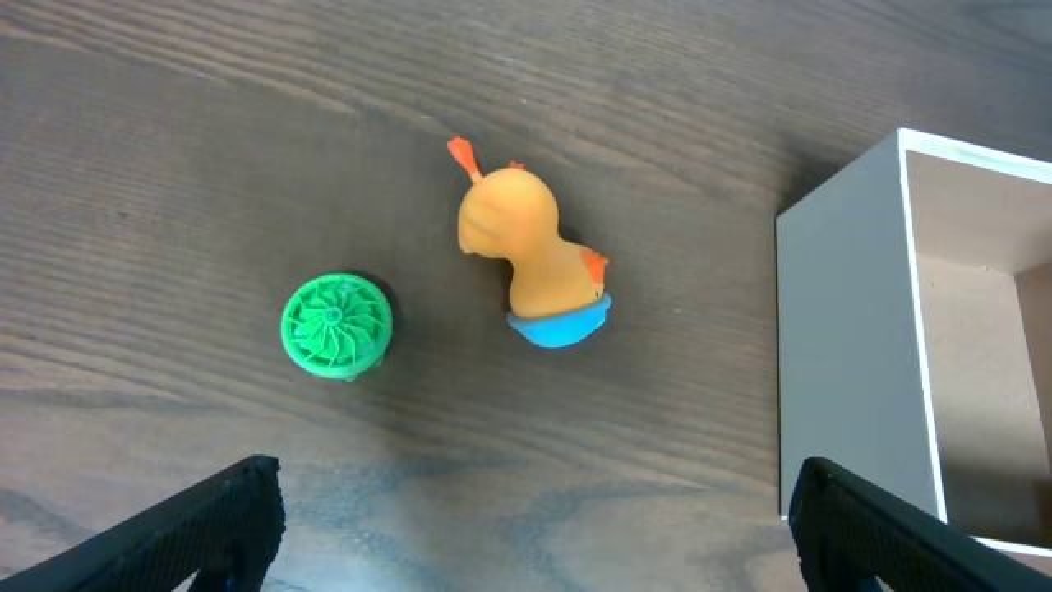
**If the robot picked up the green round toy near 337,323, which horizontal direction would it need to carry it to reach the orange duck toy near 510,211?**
right

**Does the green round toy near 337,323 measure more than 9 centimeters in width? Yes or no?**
no

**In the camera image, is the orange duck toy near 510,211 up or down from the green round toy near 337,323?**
up

